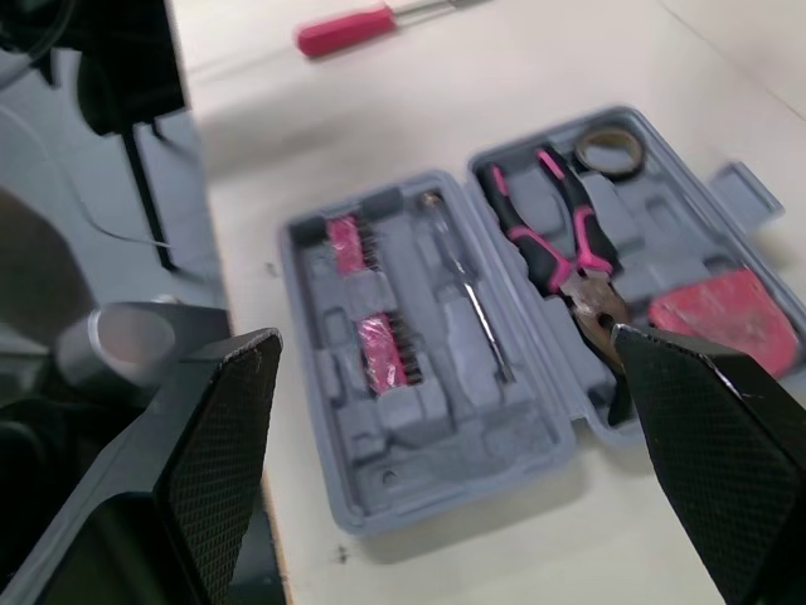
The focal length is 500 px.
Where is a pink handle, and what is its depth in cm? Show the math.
Pixel: (320, 38)
Edges: (298, 44), (393, 20)
Span in the image = sqrt((393 - 298)^2 + (44 - 20)^2) = 98 px
Actual span ≈ 8.7 cm
Distance = focal length * actual span / span in the image = 500 * 8.7 / 98 = 44.4 cm
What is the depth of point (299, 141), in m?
0.39
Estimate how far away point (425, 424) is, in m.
0.25
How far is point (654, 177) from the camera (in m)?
0.30
